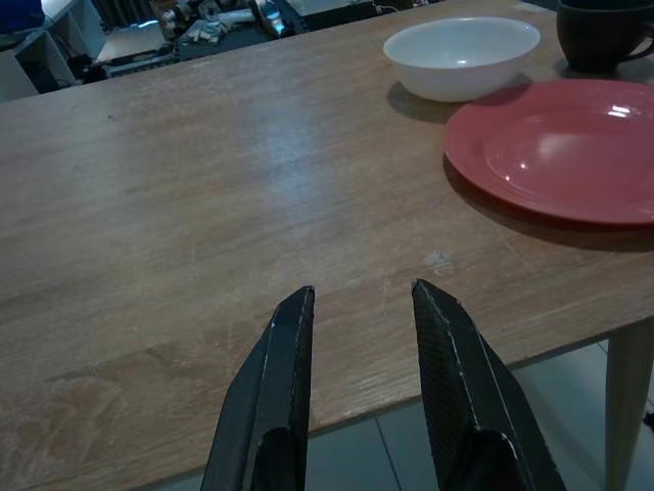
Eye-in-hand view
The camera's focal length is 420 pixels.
**Question:** Next, the distance between the spot at pixel <439, 310> and the spot at pixel <456, 228>.
(A) 36.2cm (B) 20.7cm (C) 11.8cm (D) 6.8cm
**Answer:** B

**Question:** Next, the distance between the spot at pixel <445, 303> and the spot at pixel <141, 313>.
(A) 23.4cm (B) 32.7cm
**Answer:** A

**Question:** Next, the distance between the spot at pixel <491, 470> and the spot at pixel <250, 188>.
(A) 44.7cm (B) 31.9cm
**Answer:** B

**Question:** Is the distance from the camera to the spot at pixel <491, 470> smaller than the distance from the camera to the spot at pixel <141, 313>?
(A) No (B) Yes
**Answer:** B

**Question:** Which sits closer to the camera, the spot at pixel <445, 303> or the spot at pixel <250, 188>, in this frame?
(A) the spot at pixel <445, 303> (B) the spot at pixel <250, 188>
**Answer:** A

**Question:** How much farther away does the spot at pixel <456, 228> sit than the spot at pixel <72, 418>?
(A) 9.4cm (B) 6.3cm
**Answer:** B

**Question:** what is distance of the spot at pixel <439, 310> to the camera
(A) 8.9cm (B) 12.4cm (C) 17.5cm (D) 24.5cm
**Answer:** A

